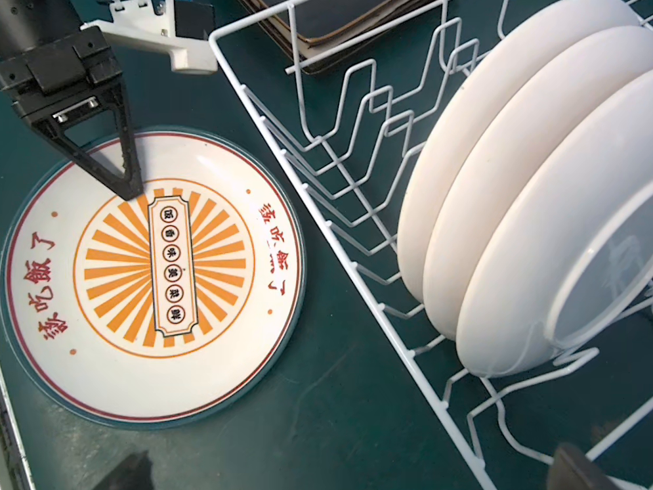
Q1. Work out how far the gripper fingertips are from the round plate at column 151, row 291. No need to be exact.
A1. 28 centimetres

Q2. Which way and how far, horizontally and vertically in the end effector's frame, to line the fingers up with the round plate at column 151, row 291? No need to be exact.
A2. 15 centimetres to the left and 10 centimetres down

